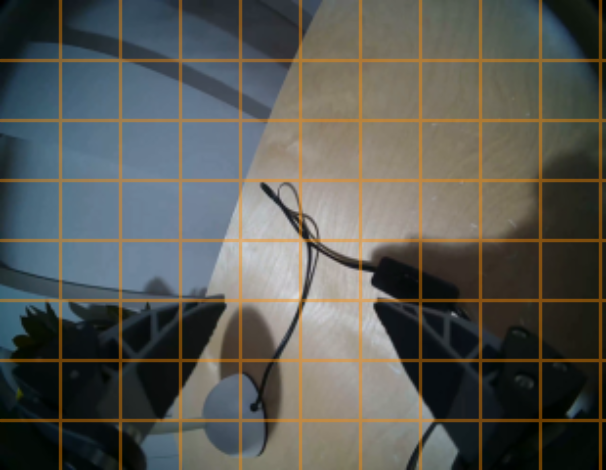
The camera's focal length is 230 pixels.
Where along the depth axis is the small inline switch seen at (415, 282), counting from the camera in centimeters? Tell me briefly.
About 15.1 centimeters from the camera.
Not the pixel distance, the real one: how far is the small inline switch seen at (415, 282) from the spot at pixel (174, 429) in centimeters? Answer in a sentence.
That's roughly 32.4 centimeters.
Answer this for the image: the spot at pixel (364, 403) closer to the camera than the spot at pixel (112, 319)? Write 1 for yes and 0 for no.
1
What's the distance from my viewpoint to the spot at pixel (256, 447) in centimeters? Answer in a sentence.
I'd say 25.0 centimeters.
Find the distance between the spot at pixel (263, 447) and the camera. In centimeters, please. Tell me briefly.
25.3 centimeters or so.
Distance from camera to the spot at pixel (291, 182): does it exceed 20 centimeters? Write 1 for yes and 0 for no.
1
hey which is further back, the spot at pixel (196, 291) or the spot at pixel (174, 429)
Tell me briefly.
The spot at pixel (196, 291), I'd say.
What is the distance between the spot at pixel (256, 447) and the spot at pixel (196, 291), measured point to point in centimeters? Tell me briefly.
Close to 160.1 centimeters.
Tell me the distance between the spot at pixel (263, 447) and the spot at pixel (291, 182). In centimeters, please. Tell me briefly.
About 35.5 centimeters apart.
